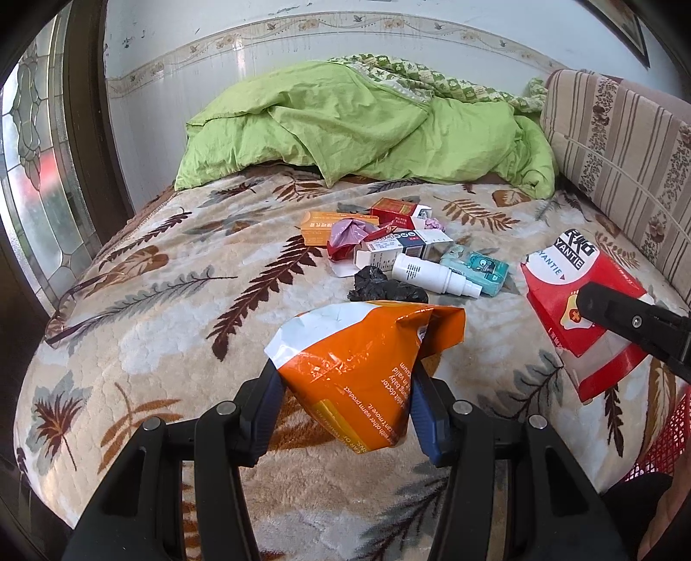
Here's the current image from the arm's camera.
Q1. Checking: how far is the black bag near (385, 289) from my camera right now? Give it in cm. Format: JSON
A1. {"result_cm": 23.0}

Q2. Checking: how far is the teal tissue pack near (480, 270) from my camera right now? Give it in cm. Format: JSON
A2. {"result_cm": 26.9}

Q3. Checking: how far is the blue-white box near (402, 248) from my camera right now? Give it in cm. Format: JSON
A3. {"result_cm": 28.5}

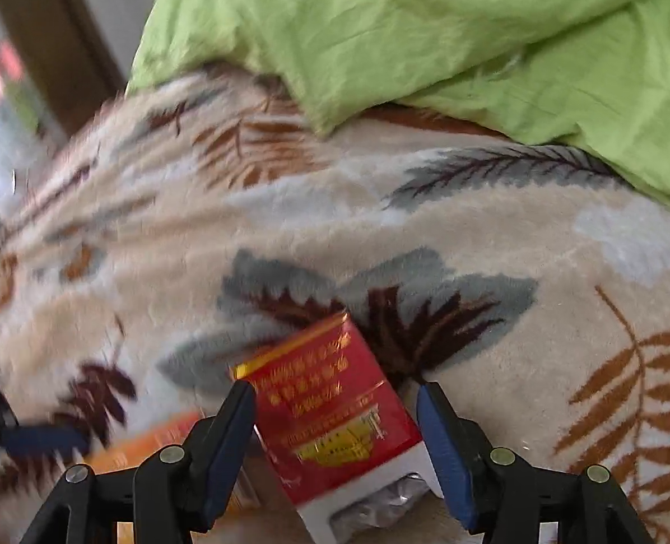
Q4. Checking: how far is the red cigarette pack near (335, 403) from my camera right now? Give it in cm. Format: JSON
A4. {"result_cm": 11.8}

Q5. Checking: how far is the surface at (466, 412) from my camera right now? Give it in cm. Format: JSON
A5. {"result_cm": 12.8}

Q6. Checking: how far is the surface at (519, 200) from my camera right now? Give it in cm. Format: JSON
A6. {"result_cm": 18.7}

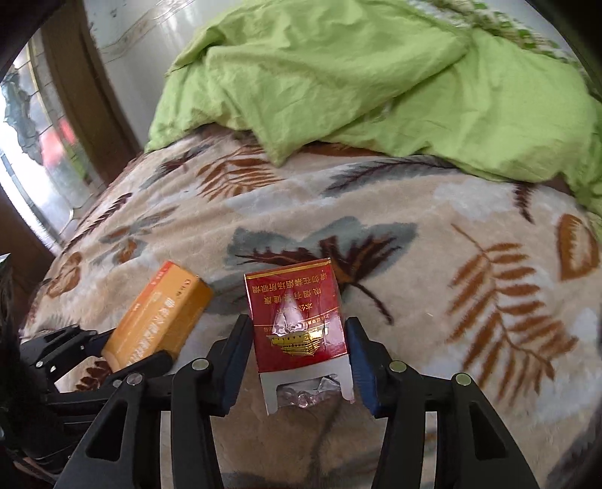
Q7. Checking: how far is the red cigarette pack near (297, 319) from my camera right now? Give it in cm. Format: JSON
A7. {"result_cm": 12.0}

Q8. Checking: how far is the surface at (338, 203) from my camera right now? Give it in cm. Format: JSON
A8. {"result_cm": 21.5}

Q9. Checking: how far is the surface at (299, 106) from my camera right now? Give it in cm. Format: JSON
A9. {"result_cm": 23.4}

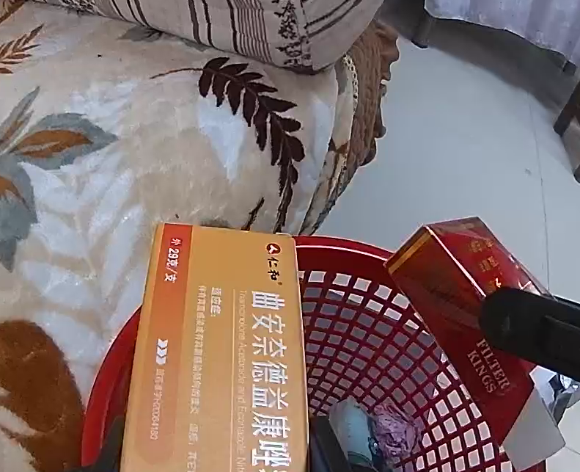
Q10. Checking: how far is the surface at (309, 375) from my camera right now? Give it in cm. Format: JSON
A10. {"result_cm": 29.9}

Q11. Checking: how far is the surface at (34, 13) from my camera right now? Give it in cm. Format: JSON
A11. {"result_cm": 42.1}

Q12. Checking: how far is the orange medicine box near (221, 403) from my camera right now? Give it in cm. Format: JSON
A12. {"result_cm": 10.1}

